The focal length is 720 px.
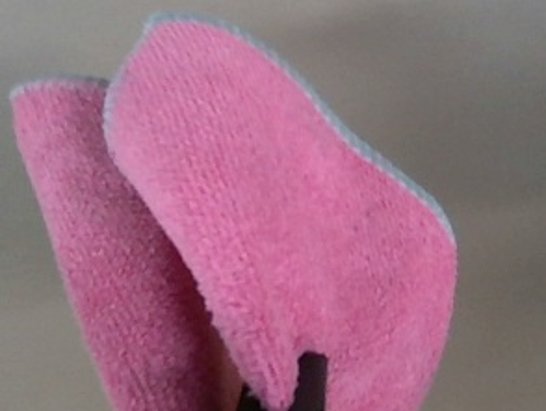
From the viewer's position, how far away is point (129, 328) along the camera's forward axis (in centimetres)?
17.0

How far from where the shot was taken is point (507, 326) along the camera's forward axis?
52.4cm

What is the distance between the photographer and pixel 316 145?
0.182m

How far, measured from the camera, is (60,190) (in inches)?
7.05

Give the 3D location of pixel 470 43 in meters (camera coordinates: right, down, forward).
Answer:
(0.126, -0.103, 0.444)

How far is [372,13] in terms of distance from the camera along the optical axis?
17.03 inches

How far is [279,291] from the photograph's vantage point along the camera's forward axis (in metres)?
0.161

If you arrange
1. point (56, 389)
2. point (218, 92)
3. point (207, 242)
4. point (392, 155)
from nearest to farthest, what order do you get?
point (207, 242), point (218, 92), point (392, 155), point (56, 389)

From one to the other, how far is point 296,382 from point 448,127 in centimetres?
34.4

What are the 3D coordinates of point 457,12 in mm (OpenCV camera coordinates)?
(116, -121, 436)

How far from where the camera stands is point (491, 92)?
0.457 meters

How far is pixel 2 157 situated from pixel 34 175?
0.283 m

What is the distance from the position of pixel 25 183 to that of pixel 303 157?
1.047 feet

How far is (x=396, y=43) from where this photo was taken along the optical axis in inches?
17.34

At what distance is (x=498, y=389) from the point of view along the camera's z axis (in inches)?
21.38

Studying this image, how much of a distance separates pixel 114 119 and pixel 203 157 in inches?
1.02

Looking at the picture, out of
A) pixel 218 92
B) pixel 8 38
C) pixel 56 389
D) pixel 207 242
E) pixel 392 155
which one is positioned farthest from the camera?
pixel 56 389

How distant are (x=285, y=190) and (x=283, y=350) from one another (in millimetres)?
38

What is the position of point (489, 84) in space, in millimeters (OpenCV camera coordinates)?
(141, -79, 455)

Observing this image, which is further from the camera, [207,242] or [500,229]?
[500,229]

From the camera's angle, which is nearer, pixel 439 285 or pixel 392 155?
pixel 439 285

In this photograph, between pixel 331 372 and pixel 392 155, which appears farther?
pixel 392 155

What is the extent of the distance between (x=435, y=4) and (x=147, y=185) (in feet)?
1.049
